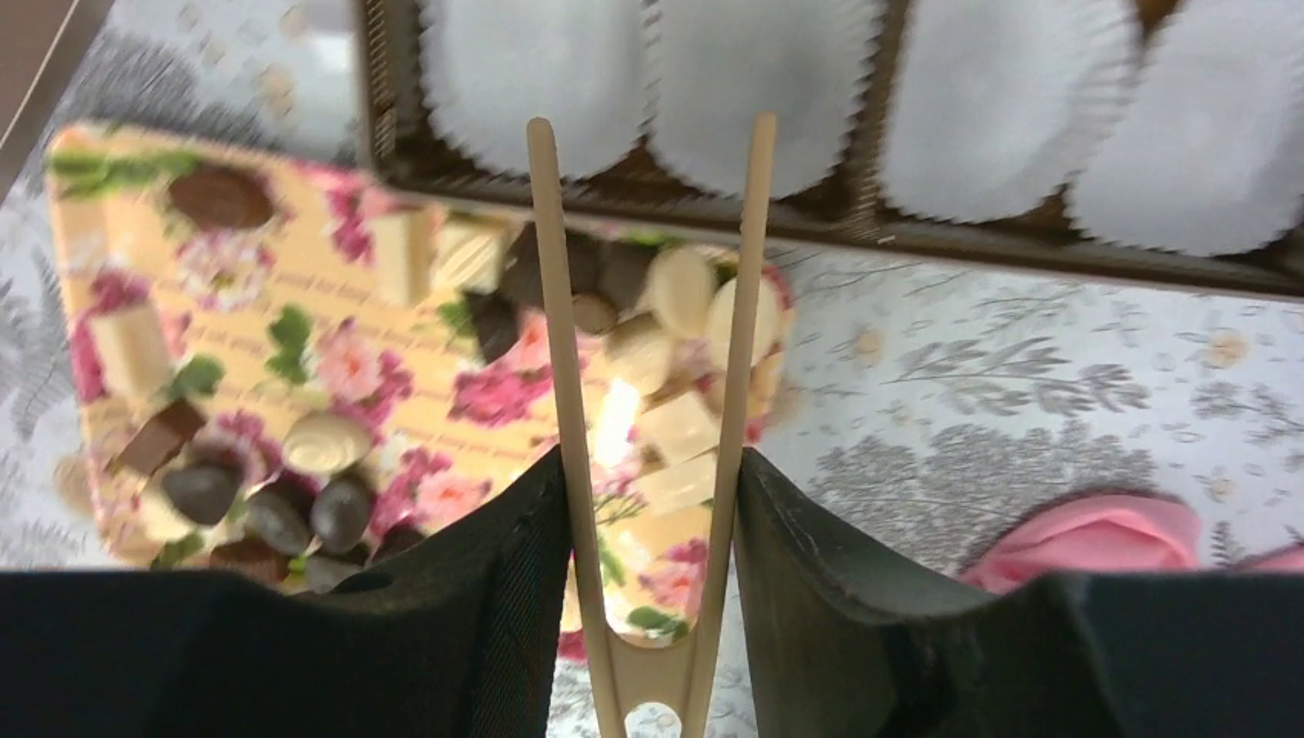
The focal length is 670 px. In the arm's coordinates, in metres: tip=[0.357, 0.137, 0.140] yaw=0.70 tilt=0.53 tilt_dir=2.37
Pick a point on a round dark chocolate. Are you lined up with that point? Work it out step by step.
Round dark chocolate: at (202, 485)
Where the gripper would land: (676, 321)
Error right in the picture ≈ -0.213 m
Error up in the picture ≈ -0.076 m
Picture right, in the arm's axes = (cos(yaw), sin(yaw)) = (cos(0.70), sin(0.70)) = (0.765, 0.644)
Picture up, in the arm's axes = (-sin(yaw), cos(yaw)) = (-0.644, 0.765)
Move = error right · picture right + error up · picture up = -0.213 · (0.765, 0.644) + (-0.076) · (-0.644, 0.765) = (-0.114, -0.195) m
Goal = tip + move = (0.357, 0.137) + (-0.114, -0.195) = (0.243, -0.058) m
Distance to move = √((-0.114)² + (-0.195)²) = 0.226 m
Lined up (within 0.02 m)? 0.226 ≥ 0.02, so no
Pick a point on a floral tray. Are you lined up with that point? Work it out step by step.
Floral tray: at (286, 346)
Where the gripper would land: (676, 321)
Error right in the picture ≈ -0.170 m
Error up in the picture ≈ -0.016 m
Picture right, in the arm's axes = (cos(yaw), sin(yaw)) = (cos(0.70), sin(0.70)) = (0.765, 0.644)
Picture up, in the arm's axes = (-sin(yaw), cos(yaw)) = (-0.644, 0.765)
Move = error right · picture right + error up · picture up = -0.170 · (0.765, 0.644) + (-0.016) · (-0.644, 0.765) = (-0.120, -0.122) m
Goal = tip + move = (0.357, 0.137) + (-0.120, -0.122) = (0.237, 0.015) m
Distance to move = √((-0.120)² + (-0.122)²) = 0.171 m
Lined up (within 0.02 m)? 0.171 ≥ 0.02, so no
